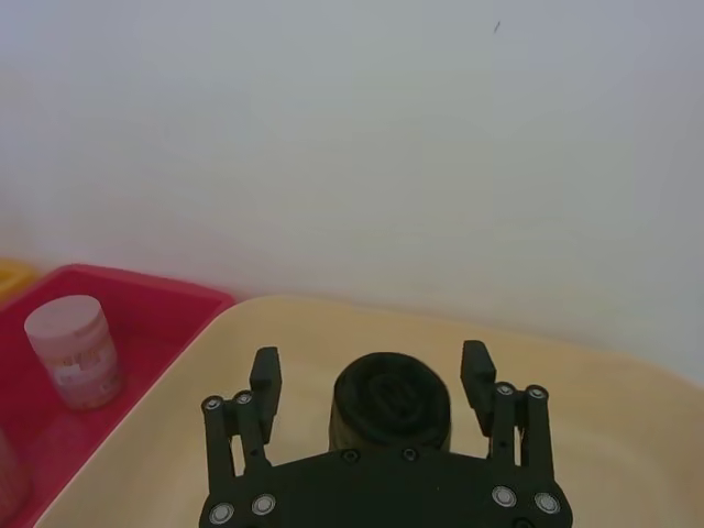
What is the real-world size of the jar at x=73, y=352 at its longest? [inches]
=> 3.5 in
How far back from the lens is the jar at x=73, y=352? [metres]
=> 0.310 m
